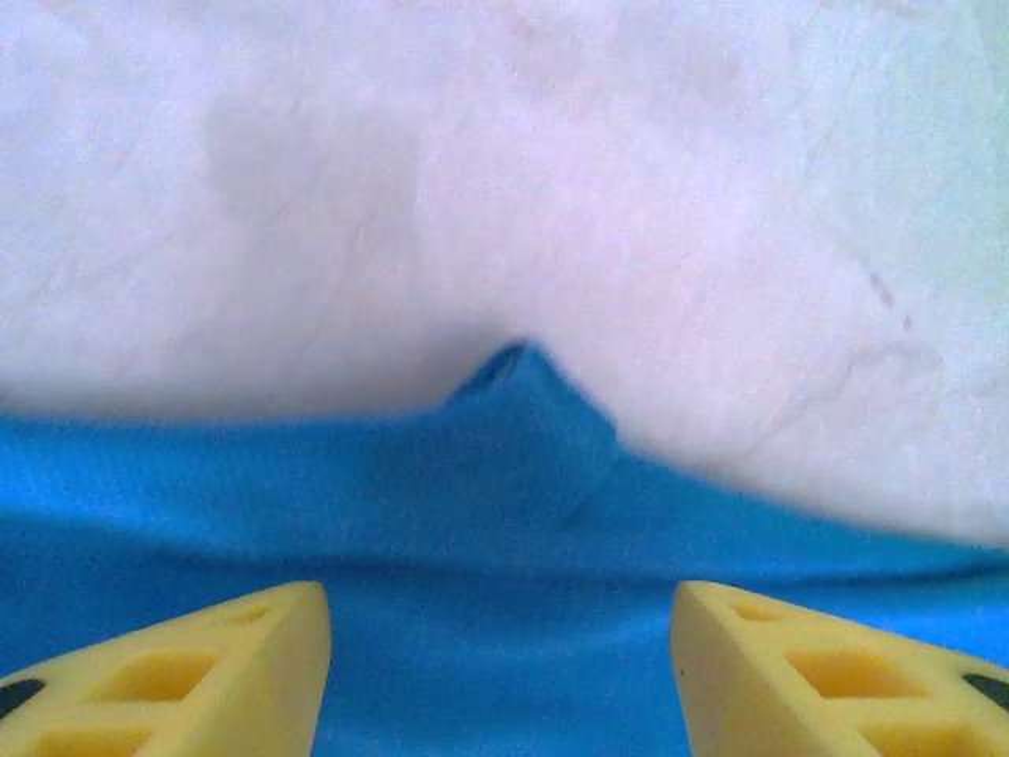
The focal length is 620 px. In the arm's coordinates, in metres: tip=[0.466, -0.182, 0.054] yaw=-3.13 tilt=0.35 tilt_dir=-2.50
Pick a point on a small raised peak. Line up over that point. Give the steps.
Small raised peak: at (513, 369)
Where the gripper would land: (462, 539)
Error right in the image ≈ 0.009 m
Error up in the image ≈ 0.032 m
Image right, in the arm's axes = (cos(yaw), sin(yaw)) = (cos(-3.13), sin(-3.13)) = (-1.000, -0.012)
Image up, in the arm's axes = (-sin(yaw), cos(yaw)) = (0.012, -1.000)
Move = error right × image right + error up × image up = 0.009 × (-1.000, -0.012) + 0.032 × (0.012, -1.000) = (-0.009, -0.032) m
Target = tip + move = (0.466, -0.182) + (-0.009, -0.032) = (0.457, -0.214) m
Distance to move = √((-0.009)² + (-0.032)²) = 0.033 m
Lined up before the move (within 0.02 m)? 0.033 ≥ 0.02, so no
